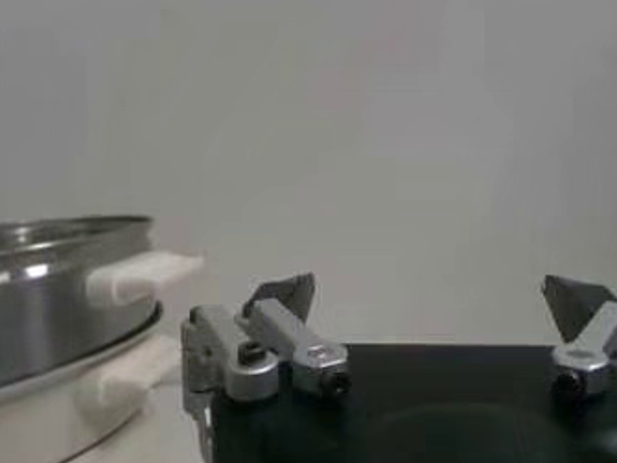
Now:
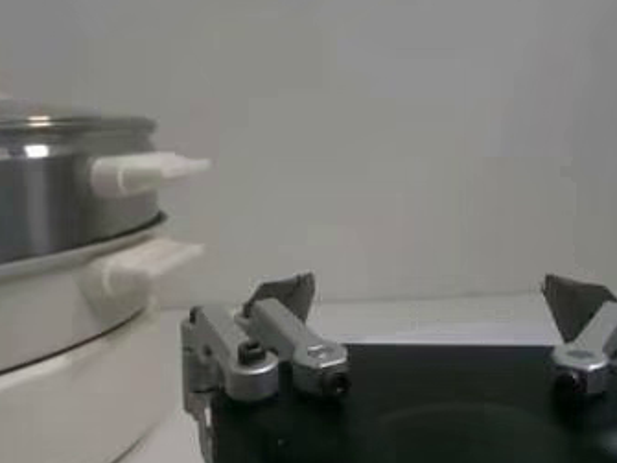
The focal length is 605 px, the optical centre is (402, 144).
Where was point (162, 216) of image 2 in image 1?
[159, 313]
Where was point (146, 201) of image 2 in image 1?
[141, 307]
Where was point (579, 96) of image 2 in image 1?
[571, 163]
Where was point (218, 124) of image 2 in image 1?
[217, 197]
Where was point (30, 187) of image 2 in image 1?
[28, 307]
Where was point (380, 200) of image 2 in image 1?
[378, 269]
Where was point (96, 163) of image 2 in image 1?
[92, 276]
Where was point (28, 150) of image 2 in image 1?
[28, 271]
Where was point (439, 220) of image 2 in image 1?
[436, 288]
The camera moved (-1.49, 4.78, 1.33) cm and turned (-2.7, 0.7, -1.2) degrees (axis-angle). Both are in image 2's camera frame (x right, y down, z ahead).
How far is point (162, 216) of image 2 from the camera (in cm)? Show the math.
Match in image 1: (159, 313)
Lens distortion: small
Corrected for the turn = (159, 313) rotated by (2.7, -0.7, 1.2) degrees = (150, 278)
Disparity in y = 278 - 216 = 62 px
Pixels from centre = 278 - 144 = 134 px
Depth = (focal length · move down - pixels from centre · move ahead) / disparity = (605 · 4.78 - 134 · 1.33) / 62 = (2891.9 - 178.22) / 62 = 2713.68 / 62 = 43.8 cm
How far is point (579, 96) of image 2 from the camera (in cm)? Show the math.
Match in image 1: (571, 163)
Lens distortion: small
Corrected for the turn = (571, 163) rotated by (2.7, -0.7, 1.2) degrees = (563, 138)
Disparity in y = 138 - 96 = 42 px
Pixels from centre = 138 - 144 = -6 px
Depth = (focal length · move down - pixels from centre · move ahead) / disparity = (605 · 4.78 - (-6) · 1.33) / 42 = (2891.9 - (-7.98)) / 42 = 2899.88 / 42 = 69.0 cm
